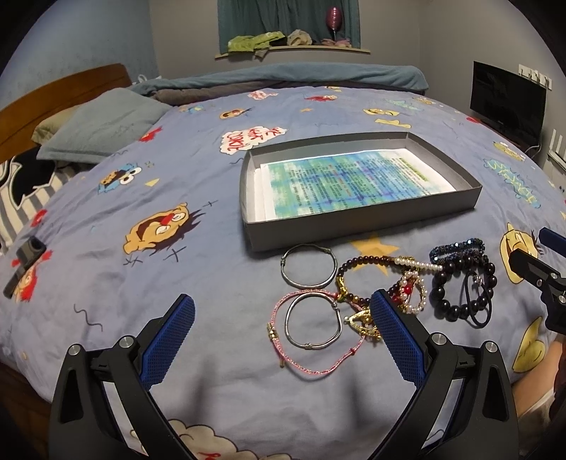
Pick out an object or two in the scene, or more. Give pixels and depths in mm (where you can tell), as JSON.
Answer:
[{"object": "stiff silver bangle", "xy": [309, 267]}, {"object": "empty grey box", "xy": [361, 219], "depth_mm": 192}, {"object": "shared bedspread", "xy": [198, 184], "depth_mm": 321}]

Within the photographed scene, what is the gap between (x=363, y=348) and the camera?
150 mm

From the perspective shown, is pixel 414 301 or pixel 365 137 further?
pixel 365 137

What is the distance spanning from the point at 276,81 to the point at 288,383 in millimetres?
1266

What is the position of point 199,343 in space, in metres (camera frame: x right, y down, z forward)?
(-0.067, 0.088, 0.151)

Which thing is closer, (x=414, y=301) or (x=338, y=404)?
(x=338, y=404)

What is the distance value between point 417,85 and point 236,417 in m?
1.557

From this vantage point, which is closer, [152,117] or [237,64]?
[152,117]

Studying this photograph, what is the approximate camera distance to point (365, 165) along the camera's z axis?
0.306m

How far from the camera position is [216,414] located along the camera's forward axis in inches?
4.52

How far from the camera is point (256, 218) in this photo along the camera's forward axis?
0.246 meters

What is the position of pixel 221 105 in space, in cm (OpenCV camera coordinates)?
(-25.6, -53.2, 76.8)

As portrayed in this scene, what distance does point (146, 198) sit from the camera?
310 mm

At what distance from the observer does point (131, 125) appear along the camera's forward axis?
0.614m

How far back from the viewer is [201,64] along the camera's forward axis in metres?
1.634

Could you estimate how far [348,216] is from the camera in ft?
0.611

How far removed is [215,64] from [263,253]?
237.7 cm

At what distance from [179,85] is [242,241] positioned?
1.244m
